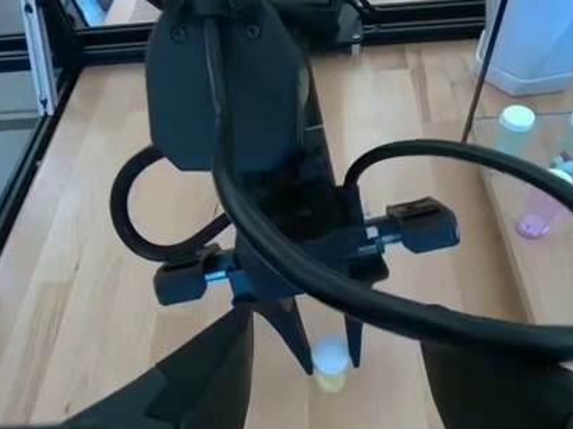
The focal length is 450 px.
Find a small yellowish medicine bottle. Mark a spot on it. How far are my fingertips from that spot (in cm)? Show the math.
Where the fingertips would meet: at (346, 320), depth ≈ 10.9 cm
Small yellowish medicine bottle: at (329, 353), depth ≈ 30.1 cm
Ahead = object depth - fingertip depth = 30.1 - 10.9 = 19.2 cm
Right of the fingertips ≈ 0.8 cm
Down from the fingertips ≈ 5.5 cm
Distance = √(ahead² + right² + down²) = √(19.2² + 0.8² + 5.5²) = 20.0 cm
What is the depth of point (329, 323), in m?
0.408
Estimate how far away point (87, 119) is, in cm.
60.6
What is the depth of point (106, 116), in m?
0.606
